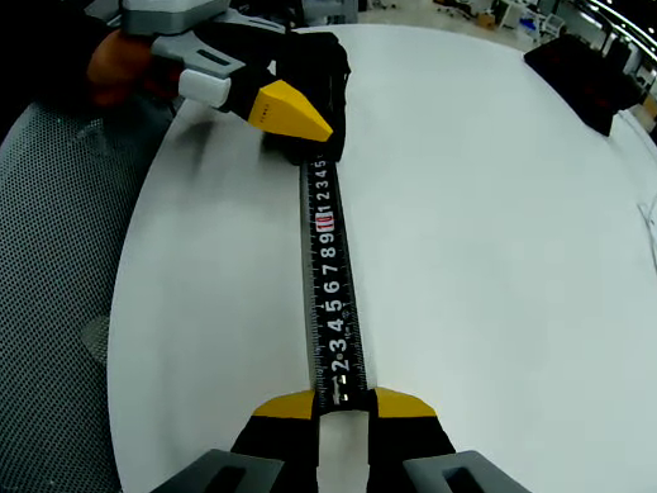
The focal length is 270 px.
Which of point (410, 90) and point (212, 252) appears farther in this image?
point (410, 90)

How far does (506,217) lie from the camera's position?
164mm

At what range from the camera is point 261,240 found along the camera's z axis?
0.549ft

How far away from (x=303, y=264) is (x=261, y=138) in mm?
127

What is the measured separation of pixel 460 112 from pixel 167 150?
29.6cm

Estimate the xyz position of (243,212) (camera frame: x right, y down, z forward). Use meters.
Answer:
(-0.059, -0.024, 0.179)

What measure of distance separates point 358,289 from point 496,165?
160 millimetres

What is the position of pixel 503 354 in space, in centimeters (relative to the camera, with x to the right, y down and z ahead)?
(10.1, 6.2, 12.3)

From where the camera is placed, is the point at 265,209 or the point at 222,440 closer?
the point at 222,440

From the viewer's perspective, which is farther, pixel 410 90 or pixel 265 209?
pixel 410 90

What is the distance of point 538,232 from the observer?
0.16 m

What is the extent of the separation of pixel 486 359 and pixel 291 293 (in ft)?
0.39

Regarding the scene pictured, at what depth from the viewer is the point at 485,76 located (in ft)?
0.86

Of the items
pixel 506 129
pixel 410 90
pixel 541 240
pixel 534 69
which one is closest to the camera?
pixel 541 240

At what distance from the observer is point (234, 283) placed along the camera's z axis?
155mm

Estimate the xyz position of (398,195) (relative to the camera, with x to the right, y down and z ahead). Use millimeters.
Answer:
(47, -35, 176)

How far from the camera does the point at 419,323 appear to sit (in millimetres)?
137

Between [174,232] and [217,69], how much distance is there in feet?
0.39

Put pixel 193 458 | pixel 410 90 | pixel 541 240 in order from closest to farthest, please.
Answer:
1. pixel 193 458
2. pixel 541 240
3. pixel 410 90

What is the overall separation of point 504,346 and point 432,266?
67 millimetres

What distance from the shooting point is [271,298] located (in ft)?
0.49

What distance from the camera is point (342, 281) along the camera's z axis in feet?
0.41

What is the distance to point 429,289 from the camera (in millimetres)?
145
